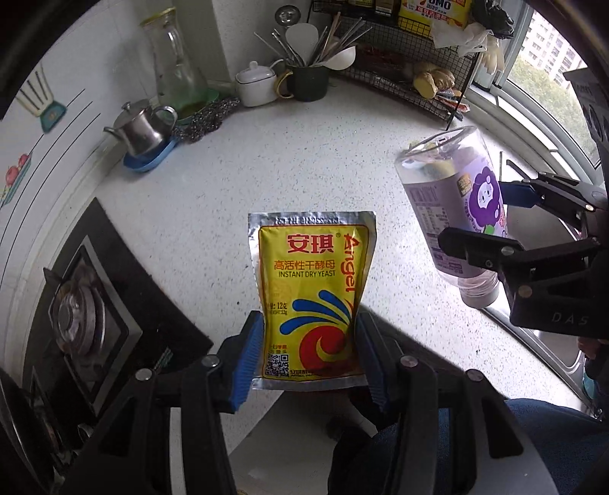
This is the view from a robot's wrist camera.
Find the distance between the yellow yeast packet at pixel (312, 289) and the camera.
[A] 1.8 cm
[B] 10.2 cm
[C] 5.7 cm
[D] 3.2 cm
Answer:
[B]
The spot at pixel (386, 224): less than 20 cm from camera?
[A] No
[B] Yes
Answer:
[A]
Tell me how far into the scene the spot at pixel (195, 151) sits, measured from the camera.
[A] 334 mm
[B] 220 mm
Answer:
[A]
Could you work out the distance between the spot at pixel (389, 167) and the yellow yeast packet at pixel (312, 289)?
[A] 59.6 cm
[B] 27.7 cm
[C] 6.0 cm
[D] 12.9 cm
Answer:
[B]
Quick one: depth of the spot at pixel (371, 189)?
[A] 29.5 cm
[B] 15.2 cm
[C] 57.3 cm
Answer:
[A]
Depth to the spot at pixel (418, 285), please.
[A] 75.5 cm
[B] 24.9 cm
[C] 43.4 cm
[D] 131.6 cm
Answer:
[B]
